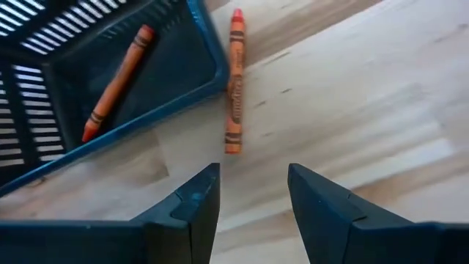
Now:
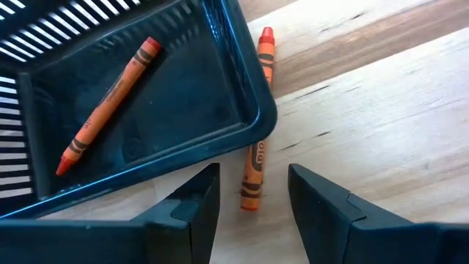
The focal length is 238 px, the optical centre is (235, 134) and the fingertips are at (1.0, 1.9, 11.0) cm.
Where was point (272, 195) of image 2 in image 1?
[250, 141]
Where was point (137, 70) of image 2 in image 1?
[137, 53]
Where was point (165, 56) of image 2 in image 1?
[159, 39]
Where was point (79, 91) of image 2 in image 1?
[92, 74]
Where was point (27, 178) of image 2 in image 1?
[60, 147]
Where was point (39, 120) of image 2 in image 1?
[63, 101]
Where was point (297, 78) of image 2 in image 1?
[265, 47]
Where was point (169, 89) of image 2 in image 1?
[164, 66]
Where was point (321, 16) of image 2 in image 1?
out of view
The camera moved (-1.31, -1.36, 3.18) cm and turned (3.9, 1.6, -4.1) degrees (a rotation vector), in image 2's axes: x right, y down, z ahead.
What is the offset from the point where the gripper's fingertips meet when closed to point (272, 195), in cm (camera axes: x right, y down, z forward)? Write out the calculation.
Same point in image 1: (250, 141)
Lens distortion: small
Without the rotation = (250, 141) rotated by (-3.9, -1.6, 4.1) degrees = (242, 158)
Shift in y = 158 - 195 = -37 px
Pixels from centre = 158 - 134 = 24 px
Depth = (focal length * move down - pixels from centre * move ahead) / shift = (238 * (-1.36) - 24 * 3.18) / (-37) = (-323.68 - 76.32) / (-37) = -400 / (-37) = 10.8 cm
Right of the camera = (x - centre x) * depth / focal length = (272 - 235) * 10.8 / 238 = 1.7 cm
Down from the camera = (y - centre y) * depth / focal length = (195 - 134) * 10.8 / 238 = 2.8 cm
From the fingertips = (right, down, depth) - fingertips = (1.7, 2.8, 10.8) - (1.0, 1.9, 11.0) = (0.7, 0.9, -0.2) cm
Between the fingers? yes
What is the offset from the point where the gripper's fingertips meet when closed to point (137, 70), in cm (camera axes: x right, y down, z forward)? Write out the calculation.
Same point in image 1: (137, 53)
Lens distortion: small
Without the rotation = (137, 53) rotated by (-3.9, -1.6, 4.1) degrees = (137, 63)
Shift in y = 63 - 70 = -7 px, too small to triangulate
Depth ~ 12.7 cm
Right of the camera = (x - centre x) * depth / focal length = (137 - 235) * 12.7 / 238 = -5.2 cm
Down from the camera = (y - centre y) * depth / focal length = (70 - 134) * 12.7 / 238 = -3.4 cm
From the fingertips = (right, down, depth) - fingertips = (-5.2, -3.4, 12.7) - (1.0, 1.9, 11.0) = (-6.2, -5.3, 1.7) cm
Between the fingers? no
